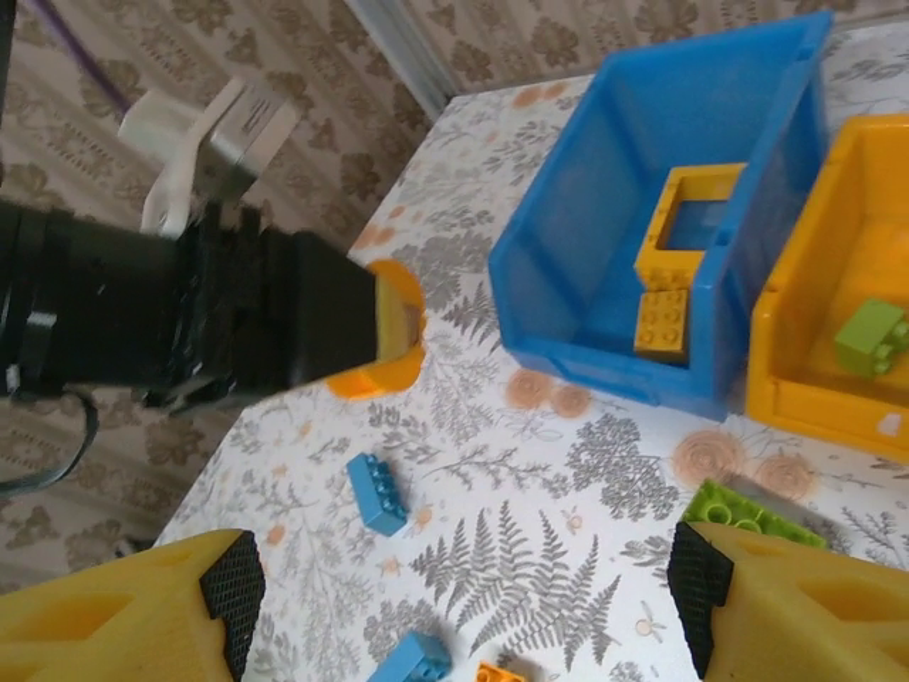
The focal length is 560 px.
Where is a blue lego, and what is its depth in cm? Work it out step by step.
Pixel: (384, 512)
Endpoints: (361, 455), (392, 535)
Span in the image = √((392 - 361)² + (535 - 455)²) = 86 px
True span ≈ 6.8 cm
Depth = focal length · true span / span in the image = 560 · 6.8 / 86 = 44.3 cm
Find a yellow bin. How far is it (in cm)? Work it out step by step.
Pixel: (844, 256)
Endpoints: (828, 159), (828, 439)
Span in the image = 439 - 159 = 280 px
True span ≈ 15.6 cm
Depth = focal length · true span / span in the image = 560 · 15.6 / 280 = 31.2 cm
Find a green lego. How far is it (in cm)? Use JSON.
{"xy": [872, 337], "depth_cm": 29.1}
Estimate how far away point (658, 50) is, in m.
0.391
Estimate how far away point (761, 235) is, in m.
0.322
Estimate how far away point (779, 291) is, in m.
0.285
